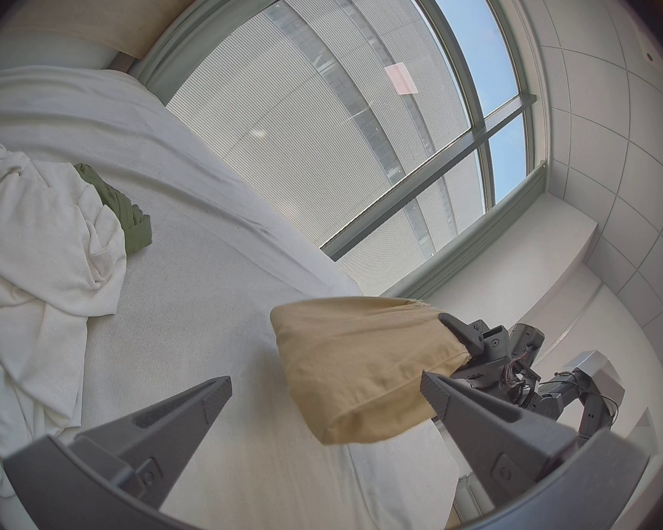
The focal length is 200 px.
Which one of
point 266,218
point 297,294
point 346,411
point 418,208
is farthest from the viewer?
point 418,208

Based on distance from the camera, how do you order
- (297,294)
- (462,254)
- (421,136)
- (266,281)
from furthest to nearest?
(462,254)
(421,136)
(297,294)
(266,281)

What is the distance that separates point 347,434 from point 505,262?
2.369 m

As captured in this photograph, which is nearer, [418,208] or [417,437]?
[417,437]

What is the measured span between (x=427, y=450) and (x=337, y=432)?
2.400ft

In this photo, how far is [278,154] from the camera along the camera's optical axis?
105.0 cm

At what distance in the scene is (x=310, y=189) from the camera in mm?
1232

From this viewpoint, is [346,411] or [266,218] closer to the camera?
[346,411]

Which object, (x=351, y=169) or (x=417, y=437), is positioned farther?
(x=351, y=169)

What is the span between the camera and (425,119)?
1.174 m

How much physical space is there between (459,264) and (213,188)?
208.2 centimetres

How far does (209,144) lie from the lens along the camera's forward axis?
87.5 centimetres

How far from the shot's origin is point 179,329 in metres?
0.196

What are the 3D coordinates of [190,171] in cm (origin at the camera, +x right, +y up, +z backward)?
(-38.6, 26.6, -45.5)

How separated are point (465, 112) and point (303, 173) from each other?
1.410m

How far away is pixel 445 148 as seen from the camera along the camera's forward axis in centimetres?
134.3

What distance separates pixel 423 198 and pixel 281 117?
1.123 m

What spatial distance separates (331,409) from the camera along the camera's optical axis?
105 mm

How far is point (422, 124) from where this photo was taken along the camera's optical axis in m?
1.190

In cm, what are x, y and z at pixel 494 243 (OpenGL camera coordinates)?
(175.7, 25.5, -183.0)

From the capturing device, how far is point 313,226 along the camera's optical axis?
1.390 meters

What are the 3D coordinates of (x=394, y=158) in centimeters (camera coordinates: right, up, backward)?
(43.8, 74.0, -129.0)

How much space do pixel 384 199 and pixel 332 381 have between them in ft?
4.756
